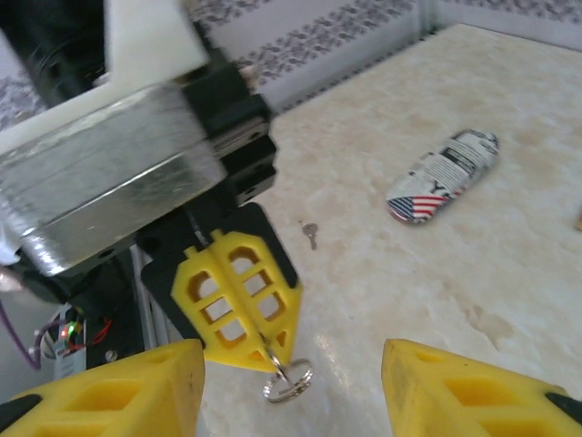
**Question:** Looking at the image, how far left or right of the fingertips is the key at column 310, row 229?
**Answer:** Right by 2.6 centimeters

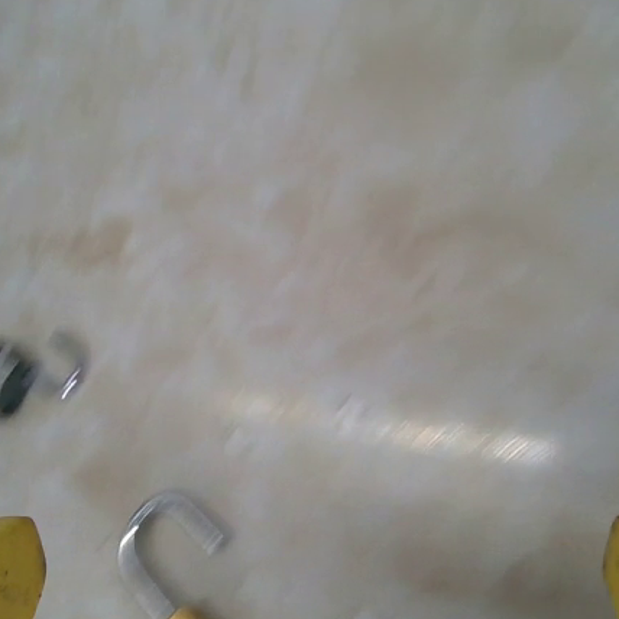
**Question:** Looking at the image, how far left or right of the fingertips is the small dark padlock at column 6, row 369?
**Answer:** Left by 15.6 centimeters

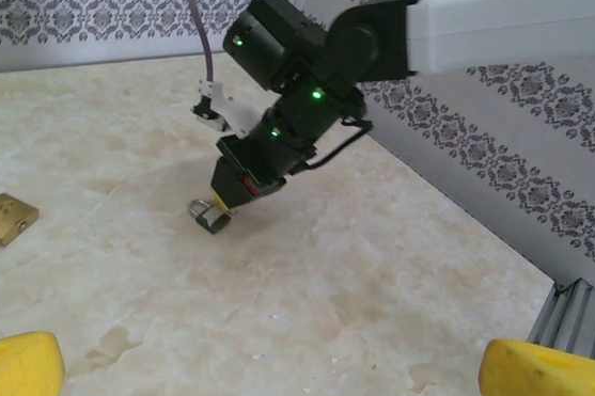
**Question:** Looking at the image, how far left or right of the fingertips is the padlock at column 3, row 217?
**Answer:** Left by 25.1 centimeters

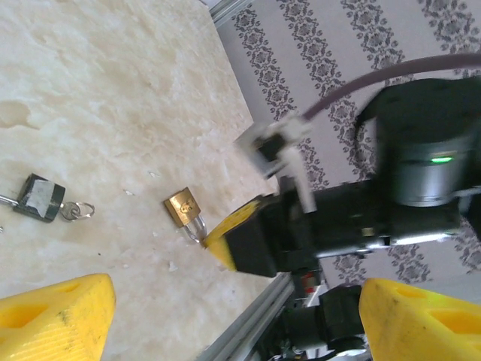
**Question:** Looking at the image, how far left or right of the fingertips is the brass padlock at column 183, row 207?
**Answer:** Left by 6.9 centimeters

